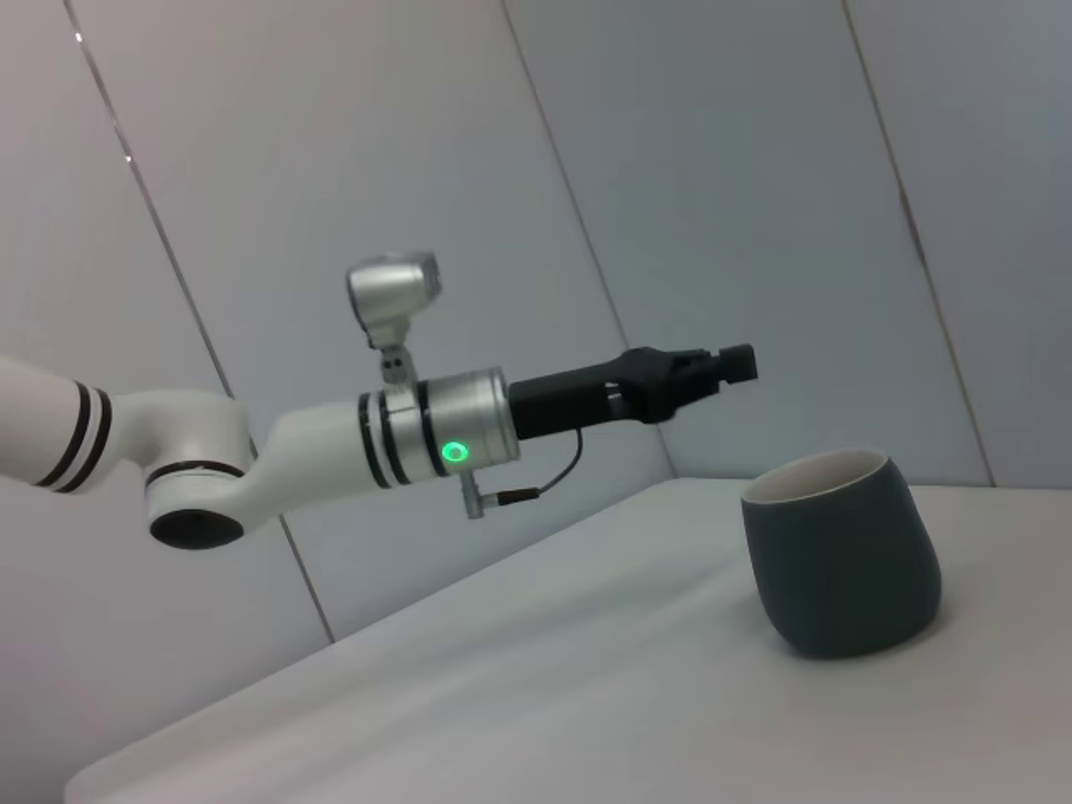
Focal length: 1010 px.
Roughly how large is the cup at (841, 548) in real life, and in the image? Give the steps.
Physical size ≈ 11.5 cm
Endpoints: (818, 456), (867, 651)
Apparent size = √((867 − 818)² + (651 − 456)²) = 201 px
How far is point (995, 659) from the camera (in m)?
0.473
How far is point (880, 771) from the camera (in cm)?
41.7
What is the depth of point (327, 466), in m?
0.588
